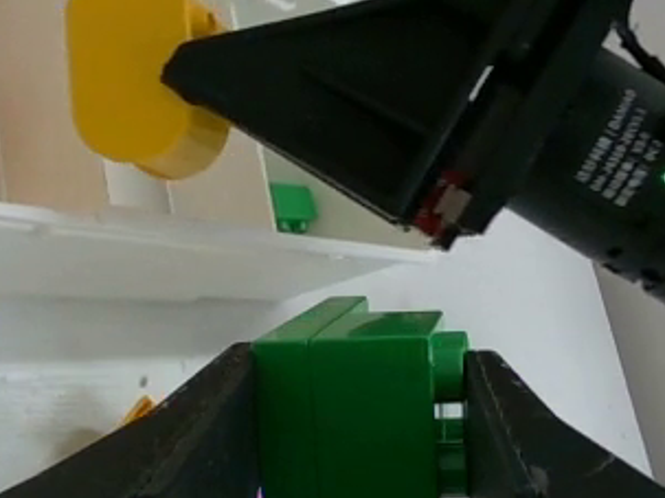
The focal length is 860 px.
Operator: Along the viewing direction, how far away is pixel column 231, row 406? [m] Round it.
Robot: It's about 0.12 m away.
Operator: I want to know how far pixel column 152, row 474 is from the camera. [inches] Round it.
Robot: About 4 in from the camera.
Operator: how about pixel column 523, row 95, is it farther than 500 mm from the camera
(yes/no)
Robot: No.
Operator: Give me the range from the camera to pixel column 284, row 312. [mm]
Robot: Looks like 466 mm.
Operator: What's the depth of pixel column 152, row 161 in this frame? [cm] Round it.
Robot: The camera is 25 cm from pixel column 152, row 161.
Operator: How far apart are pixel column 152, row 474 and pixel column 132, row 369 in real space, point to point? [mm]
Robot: Straight line: 299 mm.
